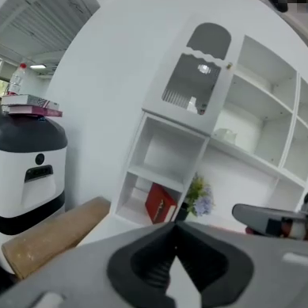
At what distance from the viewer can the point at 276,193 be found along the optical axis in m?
0.561

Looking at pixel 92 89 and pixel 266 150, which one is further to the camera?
pixel 92 89

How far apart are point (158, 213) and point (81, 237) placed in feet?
1.219

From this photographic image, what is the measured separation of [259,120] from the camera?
0.606 m

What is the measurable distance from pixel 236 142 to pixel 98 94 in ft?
3.220

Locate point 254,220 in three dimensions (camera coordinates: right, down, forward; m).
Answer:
(0.123, 0.083, 0.105)

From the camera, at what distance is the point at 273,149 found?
1.496ft

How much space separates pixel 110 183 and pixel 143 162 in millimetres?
284

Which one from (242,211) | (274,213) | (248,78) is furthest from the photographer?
(248,78)

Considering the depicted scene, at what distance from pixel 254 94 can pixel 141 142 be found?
621mm

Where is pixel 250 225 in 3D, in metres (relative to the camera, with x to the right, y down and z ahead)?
(0.121, 0.090, 0.106)

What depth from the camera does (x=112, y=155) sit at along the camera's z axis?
0.775m

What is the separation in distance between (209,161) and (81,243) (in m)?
0.750

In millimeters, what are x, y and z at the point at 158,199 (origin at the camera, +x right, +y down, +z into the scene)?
(20, 225, 557)

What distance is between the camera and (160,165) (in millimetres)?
730

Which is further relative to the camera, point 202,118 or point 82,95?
point 82,95

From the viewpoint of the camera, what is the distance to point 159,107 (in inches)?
17.99

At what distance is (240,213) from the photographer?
12.4cm

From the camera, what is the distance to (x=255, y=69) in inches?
21.76

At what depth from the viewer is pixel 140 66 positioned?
0.721 meters

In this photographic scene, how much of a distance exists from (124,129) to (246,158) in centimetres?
73.5

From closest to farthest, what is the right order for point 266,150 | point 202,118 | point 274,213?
1. point 274,213
2. point 202,118
3. point 266,150
